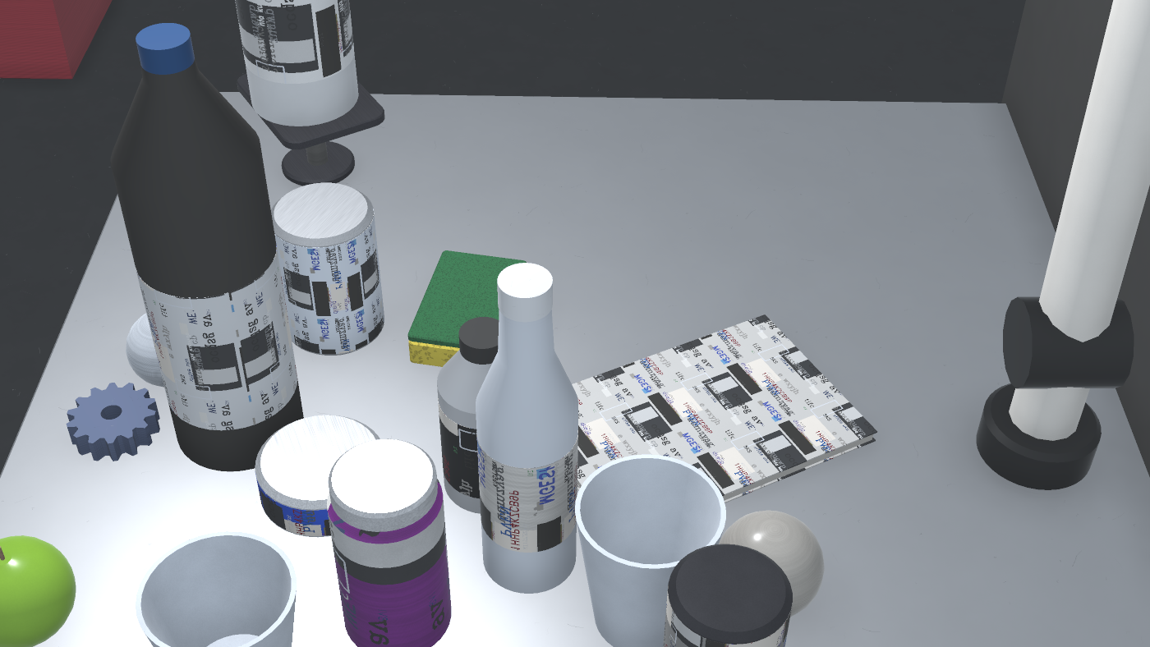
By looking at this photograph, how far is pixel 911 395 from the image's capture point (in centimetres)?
105.8

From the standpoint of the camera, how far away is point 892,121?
4.358ft

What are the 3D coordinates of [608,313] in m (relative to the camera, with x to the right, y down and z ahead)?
(0.026, -0.008, 1.124)

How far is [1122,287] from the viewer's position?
3.462 feet

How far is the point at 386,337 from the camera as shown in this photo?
1.100m

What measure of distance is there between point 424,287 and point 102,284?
25.2 centimetres

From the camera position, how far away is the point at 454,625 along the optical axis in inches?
35.47

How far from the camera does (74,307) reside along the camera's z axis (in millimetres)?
1122

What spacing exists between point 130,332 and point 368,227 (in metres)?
0.184

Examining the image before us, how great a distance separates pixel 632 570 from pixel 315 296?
0.351m

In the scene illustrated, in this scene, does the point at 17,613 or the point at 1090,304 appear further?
the point at 1090,304

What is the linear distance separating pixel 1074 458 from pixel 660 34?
214.4cm

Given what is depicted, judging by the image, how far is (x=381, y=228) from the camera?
1.201 metres

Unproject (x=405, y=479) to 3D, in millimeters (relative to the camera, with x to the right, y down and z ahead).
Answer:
(-94, 87, 814)

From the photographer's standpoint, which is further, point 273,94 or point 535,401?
point 273,94

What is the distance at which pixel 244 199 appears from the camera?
869mm

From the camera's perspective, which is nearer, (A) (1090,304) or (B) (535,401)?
(B) (535,401)
